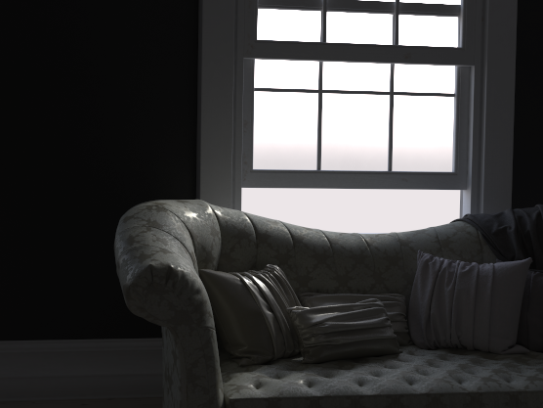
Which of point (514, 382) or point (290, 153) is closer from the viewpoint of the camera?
point (514, 382)

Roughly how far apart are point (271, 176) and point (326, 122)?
449 mm

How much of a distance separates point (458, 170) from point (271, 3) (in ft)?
4.82

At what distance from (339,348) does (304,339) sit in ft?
0.51

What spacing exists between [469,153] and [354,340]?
180cm

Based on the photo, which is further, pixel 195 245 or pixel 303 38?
pixel 303 38

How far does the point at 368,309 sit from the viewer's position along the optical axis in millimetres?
4006

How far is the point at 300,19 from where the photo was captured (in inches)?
192

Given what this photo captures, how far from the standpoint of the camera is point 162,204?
3922 mm

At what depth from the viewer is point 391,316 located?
165 inches

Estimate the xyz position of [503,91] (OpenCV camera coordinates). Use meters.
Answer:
(1.33, -0.65, 5.15)

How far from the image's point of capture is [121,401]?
15.4ft

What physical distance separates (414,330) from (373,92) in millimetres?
1487

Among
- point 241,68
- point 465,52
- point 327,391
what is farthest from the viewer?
point 465,52

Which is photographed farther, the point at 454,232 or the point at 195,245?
the point at 454,232

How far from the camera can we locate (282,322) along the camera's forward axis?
3.86 m

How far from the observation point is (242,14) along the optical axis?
188 inches

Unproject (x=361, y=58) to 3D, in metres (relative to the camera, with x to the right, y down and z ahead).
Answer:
(0.51, -0.82, 4.96)

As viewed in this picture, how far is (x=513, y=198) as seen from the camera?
17.5 feet

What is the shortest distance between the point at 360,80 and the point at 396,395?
7.10ft

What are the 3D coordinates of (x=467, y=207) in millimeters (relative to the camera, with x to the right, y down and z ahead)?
(1141, 22, 5200)

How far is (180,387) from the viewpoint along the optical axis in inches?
128

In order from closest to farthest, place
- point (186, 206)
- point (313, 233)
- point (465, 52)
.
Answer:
1. point (186, 206)
2. point (313, 233)
3. point (465, 52)
